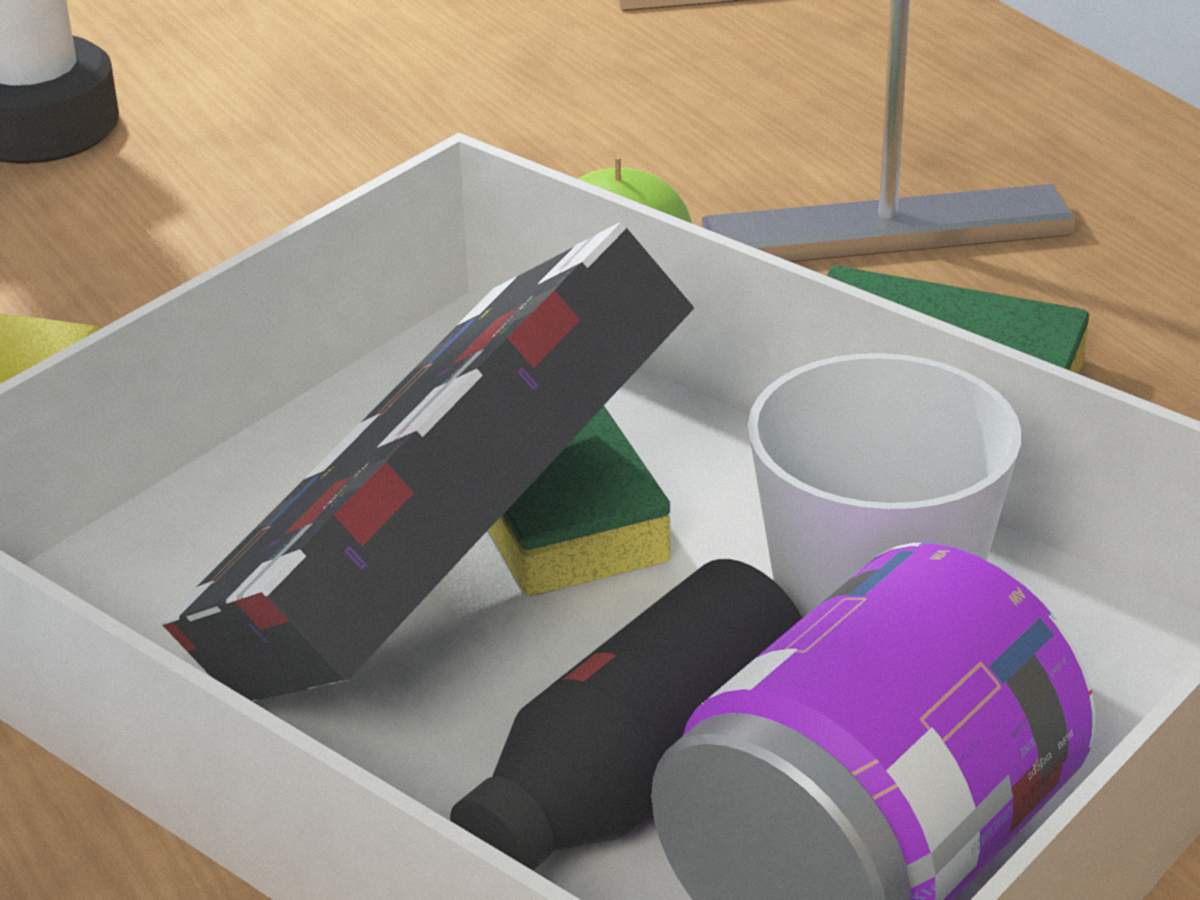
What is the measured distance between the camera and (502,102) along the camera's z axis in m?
1.15

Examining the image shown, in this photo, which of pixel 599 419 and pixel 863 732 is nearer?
pixel 863 732

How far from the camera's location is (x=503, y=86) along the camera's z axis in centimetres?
116.6

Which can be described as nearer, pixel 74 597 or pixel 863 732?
pixel 863 732

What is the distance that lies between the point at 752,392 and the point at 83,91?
1.251 ft

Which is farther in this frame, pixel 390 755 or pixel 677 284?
pixel 677 284

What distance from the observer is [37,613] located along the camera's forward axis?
736 mm

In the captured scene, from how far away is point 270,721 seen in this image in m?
0.68

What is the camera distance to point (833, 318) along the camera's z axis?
869mm

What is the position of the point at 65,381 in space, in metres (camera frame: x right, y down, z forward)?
(-0.190, -0.024, 0.839)

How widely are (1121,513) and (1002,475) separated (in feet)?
0.33

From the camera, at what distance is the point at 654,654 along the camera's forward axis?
0.73m

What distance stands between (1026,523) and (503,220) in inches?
10.01

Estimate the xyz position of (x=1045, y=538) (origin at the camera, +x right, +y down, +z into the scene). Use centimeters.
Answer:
(16.1, 3.2, 85.1)

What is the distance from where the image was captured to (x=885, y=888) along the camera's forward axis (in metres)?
0.64

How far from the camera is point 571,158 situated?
1104mm

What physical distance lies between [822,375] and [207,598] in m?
0.22

